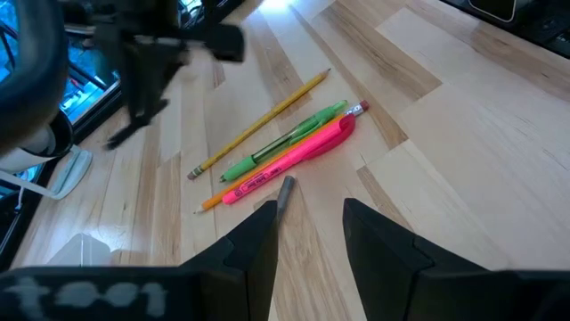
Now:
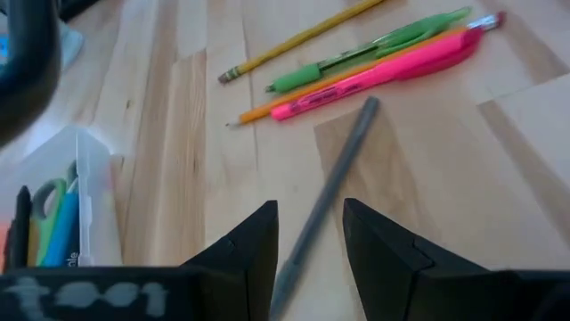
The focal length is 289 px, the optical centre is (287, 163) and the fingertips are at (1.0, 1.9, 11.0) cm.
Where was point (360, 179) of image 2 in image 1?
[284, 241]
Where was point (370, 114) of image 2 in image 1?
[288, 189]
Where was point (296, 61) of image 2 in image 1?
[241, 155]
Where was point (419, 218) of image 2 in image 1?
[323, 268]
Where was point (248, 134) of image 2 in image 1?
[210, 218]
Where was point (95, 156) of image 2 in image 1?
[97, 255]
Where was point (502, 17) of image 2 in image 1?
[365, 104]
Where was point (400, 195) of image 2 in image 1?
[310, 249]
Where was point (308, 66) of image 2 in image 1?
[246, 158]
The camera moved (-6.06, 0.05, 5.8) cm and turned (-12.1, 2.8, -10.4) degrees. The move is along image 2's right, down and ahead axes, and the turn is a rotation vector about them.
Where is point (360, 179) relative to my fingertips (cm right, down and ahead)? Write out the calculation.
Same point in image 1: (284, 241)
Lens distortion: small
Corrected for the turn = (284, 241) rotated by (12.1, -2.8, 10.4) degrees = (262, 176)
Parallax in x = 262 - 360 = -98 px
Pixels from centre = 262 - 287 = -25 px
Depth = (focal length * move right - pixels from centre * move ahead) / parallax = (289 * (-6.06) - (-25) * 5.8) / (-98) = (-1751.34 - (-145)) / (-98) = -1606.34 / (-98) = 16.4 cm
Right of the camera = (x - centre x) * depth / focal length = (360 - 287) * 16.4 / 289 = 4.1 cm
Down from the camera = (y - centre y) * depth / focal length = (179 - 163) * 16.4 / 289 = 0.9 cm
Offset = (right, down, depth) - fingertips = (4.1, 0.9, 16.4) - (1.0, 1.9, 11.0) = (3.1, -1.0, 5.4) cm
Would closing now pinch that exact spot? no
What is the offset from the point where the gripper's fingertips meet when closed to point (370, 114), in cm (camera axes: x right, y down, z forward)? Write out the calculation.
Same point in image 1: (288, 189)
Lens distortion: small
Corrected for the turn = (288, 189) rotated by (12.1, -2.8, 10.4) degrees = (275, 127)
Parallax in x = 275 - 370 = -95 px
Pixels from centre = 275 - 287 = -12 px
Depth = (focal length * move right - pixels from centre * move ahead) / parallax = (289 * (-6.06) - (-12) * 5.8) / (-95) = (-1751.34 - (-69.6)) / (-95) = -1681.74 / (-95) = 17.7 cm
Right of the camera = (x - centre x) * depth / focal length = (370 - 287) * 17.7 / 289 = 5.1 cm
Down from the camera = (y - centre y) * depth / focal length = (114 - 163) * 17.7 / 289 = -3.0 cm
Offset = (right, down, depth) - fingertips = (5.1, -3.0, 17.7) - (1.0, 1.9, 11.0) = (4.1, -4.9, 6.7) cm
Would closing now pinch that exact spot? no
